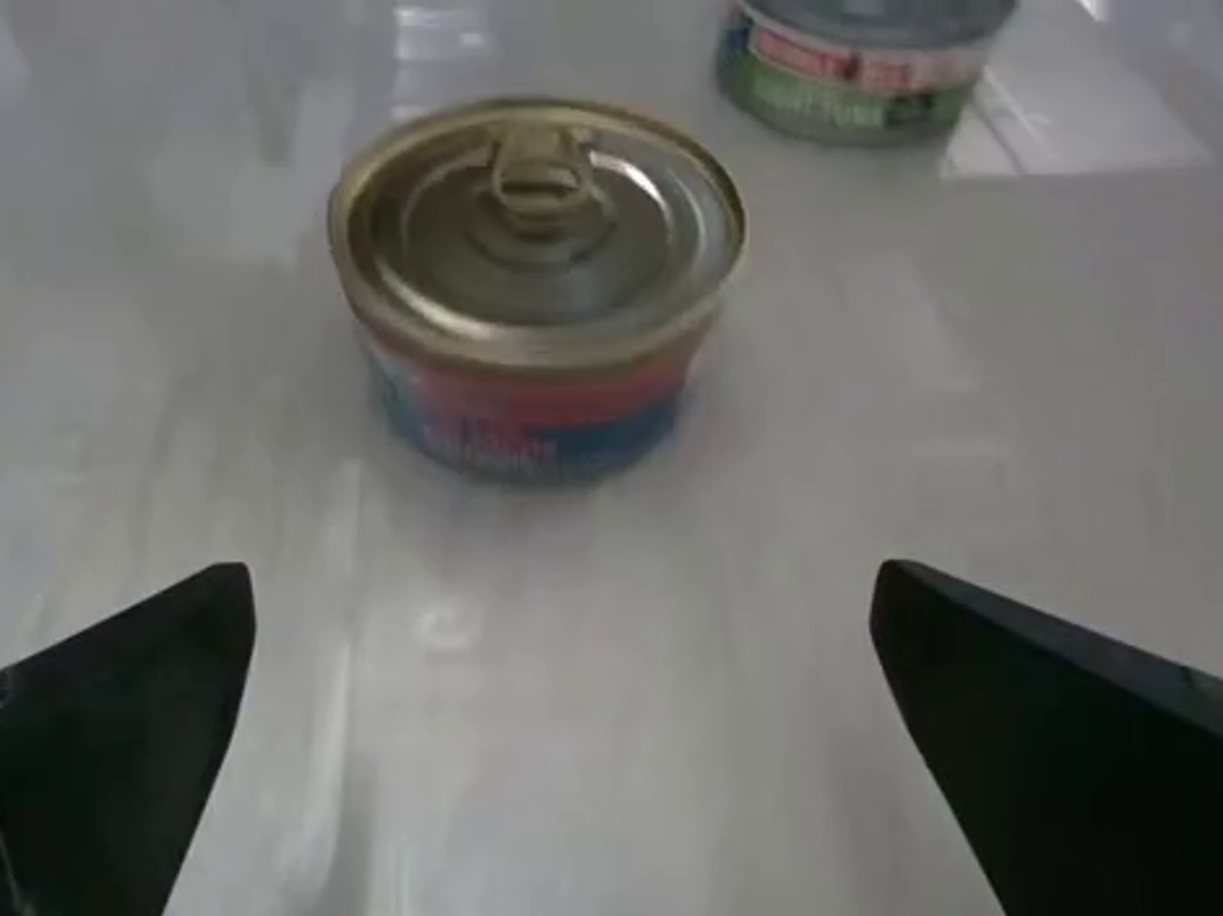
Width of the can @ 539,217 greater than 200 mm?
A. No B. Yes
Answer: A. No
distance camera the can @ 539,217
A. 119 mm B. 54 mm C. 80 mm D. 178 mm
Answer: D. 178 mm
